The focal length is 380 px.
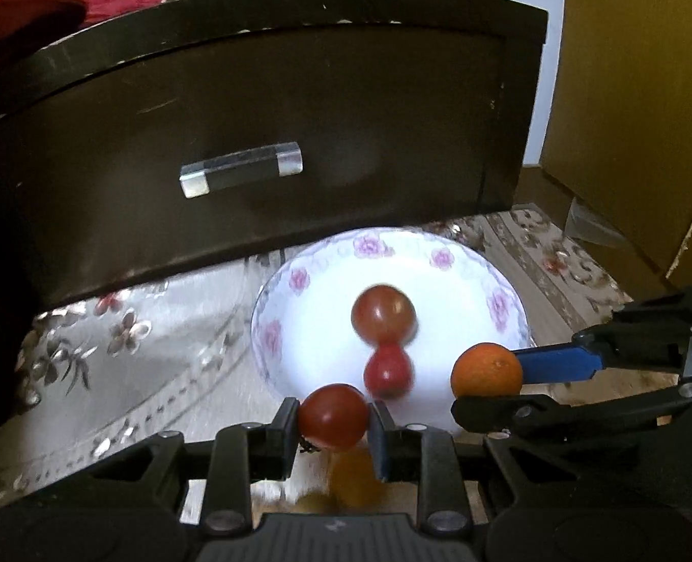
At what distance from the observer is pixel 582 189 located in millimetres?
741

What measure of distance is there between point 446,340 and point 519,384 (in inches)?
3.96

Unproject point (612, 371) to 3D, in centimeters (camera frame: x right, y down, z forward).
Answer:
(20.7, 6.4, 23.3)

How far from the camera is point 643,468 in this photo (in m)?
0.07

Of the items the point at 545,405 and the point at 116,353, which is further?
the point at 116,353

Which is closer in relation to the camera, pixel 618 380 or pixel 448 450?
pixel 448 450

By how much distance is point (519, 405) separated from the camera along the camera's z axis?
132mm

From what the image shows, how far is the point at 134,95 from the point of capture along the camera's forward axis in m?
0.21

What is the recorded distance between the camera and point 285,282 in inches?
10.84

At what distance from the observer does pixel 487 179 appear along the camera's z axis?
354mm

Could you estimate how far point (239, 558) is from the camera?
0.150 feet

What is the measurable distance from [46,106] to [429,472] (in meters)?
0.31

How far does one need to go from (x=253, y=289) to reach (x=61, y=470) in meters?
0.21

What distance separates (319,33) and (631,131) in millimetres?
696

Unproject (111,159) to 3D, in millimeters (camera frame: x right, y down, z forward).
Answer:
(-173, -95, 234)

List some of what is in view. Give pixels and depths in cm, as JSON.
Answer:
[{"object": "dark red tomato", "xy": [333, 416], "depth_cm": 13.7}, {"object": "patterned cloth", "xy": [128, 374], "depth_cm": 24.7}, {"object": "flowered plate", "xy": [510, 298], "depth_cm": 24.8}, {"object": "orange", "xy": [486, 370], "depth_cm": 15.9}]

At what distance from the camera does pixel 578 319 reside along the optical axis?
0.896ft

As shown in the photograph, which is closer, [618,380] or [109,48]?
[109,48]
